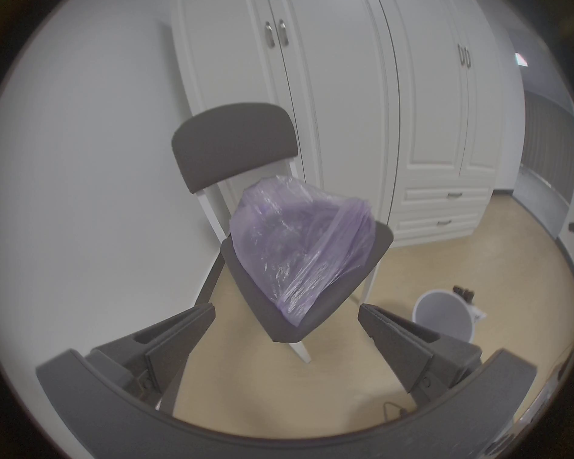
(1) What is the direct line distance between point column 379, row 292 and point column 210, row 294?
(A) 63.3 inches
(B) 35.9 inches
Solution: (B)
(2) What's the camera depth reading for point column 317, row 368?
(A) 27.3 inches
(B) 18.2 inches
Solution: (B)
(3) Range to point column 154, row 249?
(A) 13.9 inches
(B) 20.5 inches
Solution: (B)
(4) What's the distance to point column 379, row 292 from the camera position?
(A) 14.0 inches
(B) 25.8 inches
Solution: (B)
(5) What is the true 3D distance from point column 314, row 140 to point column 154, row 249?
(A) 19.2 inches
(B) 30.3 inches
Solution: (B)
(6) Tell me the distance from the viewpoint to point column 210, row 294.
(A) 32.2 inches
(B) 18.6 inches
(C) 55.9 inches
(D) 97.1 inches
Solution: (A)
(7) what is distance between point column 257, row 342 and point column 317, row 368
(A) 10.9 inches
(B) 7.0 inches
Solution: (A)
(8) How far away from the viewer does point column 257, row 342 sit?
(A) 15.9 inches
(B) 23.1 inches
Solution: (B)
